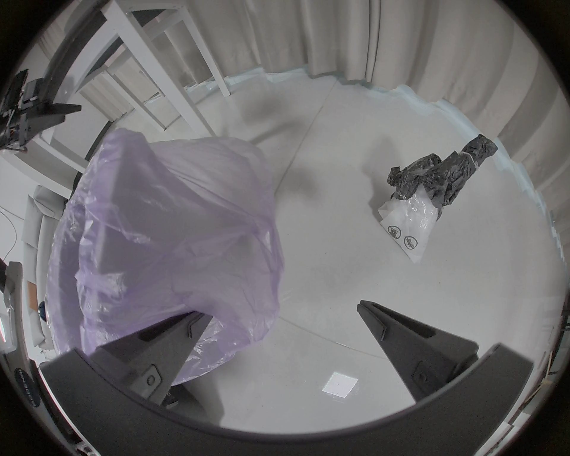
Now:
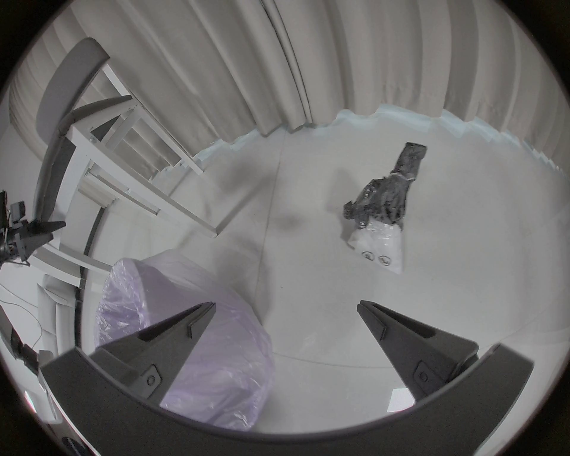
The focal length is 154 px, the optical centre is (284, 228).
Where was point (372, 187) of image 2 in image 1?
[430, 160]
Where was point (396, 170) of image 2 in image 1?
[468, 151]
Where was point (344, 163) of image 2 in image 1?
[392, 134]
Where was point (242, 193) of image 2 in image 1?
[270, 124]
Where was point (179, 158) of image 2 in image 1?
[209, 76]
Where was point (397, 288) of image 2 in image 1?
[408, 277]
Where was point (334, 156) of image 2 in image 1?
[383, 122]
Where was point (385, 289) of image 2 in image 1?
[396, 274]
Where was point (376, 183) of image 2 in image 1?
[435, 158]
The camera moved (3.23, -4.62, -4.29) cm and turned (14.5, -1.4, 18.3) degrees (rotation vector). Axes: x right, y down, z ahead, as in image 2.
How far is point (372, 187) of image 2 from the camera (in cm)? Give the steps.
Match in image 1: (430, 160)
Lens distortion: too large to triangulate
Estimated depth ≈ 21.0 cm
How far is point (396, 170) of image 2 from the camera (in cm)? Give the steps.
Match in image 1: (468, 151)
Lens distortion: too large to triangulate
Estimated depth ≈ 15.5 cm
